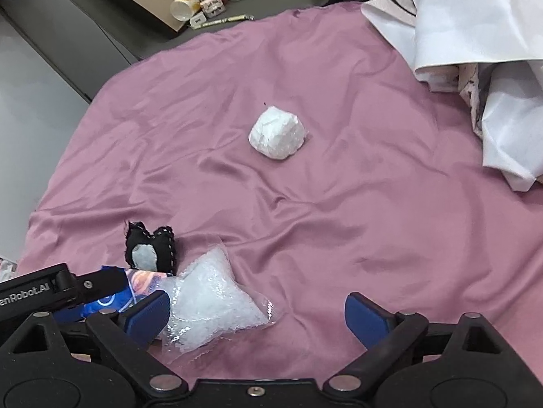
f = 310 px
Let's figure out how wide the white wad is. 1.8 inches
